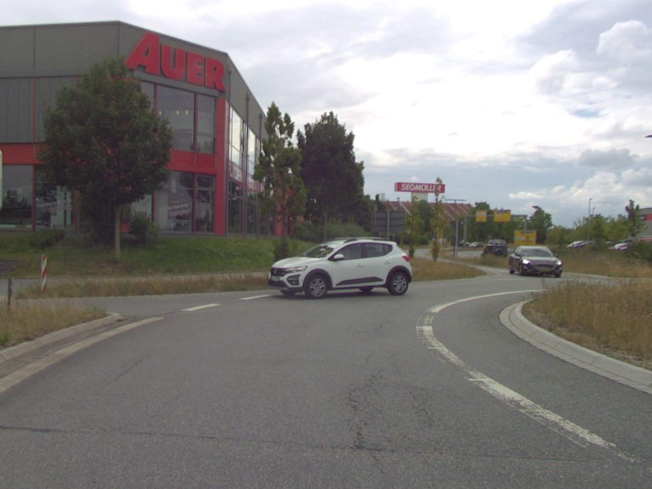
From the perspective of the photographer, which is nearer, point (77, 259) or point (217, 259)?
point (77, 259)

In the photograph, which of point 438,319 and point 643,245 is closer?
point 438,319

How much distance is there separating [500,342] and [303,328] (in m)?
3.23

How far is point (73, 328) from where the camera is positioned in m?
8.95

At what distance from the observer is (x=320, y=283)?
14925 mm

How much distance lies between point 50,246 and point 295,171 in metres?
13.6

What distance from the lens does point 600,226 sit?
84276 millimetres

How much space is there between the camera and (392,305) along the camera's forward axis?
14.8m

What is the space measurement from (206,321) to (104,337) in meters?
2.36

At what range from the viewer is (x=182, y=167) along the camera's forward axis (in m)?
31.4

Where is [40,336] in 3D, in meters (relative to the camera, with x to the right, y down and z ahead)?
(-4.25, 1.34, 8.04)

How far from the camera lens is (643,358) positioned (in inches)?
288

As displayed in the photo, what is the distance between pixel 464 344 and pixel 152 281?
11879mm

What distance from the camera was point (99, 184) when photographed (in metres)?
20.2

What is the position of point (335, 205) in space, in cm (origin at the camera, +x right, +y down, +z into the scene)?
(49, -220, 3336)

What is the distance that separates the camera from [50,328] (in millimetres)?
8517

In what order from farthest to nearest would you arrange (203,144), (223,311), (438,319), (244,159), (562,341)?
(244,159), (203,144), (223,311), (438,319), (562,341)

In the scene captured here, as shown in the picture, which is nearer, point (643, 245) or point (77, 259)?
point (77, 259)

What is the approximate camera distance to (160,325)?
10224mm

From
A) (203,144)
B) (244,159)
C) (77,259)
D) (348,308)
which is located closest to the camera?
(348,308)

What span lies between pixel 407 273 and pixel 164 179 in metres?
10.7

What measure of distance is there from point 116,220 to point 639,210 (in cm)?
6618

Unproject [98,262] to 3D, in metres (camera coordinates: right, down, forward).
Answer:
(-9.39, 0.75, 22.61)
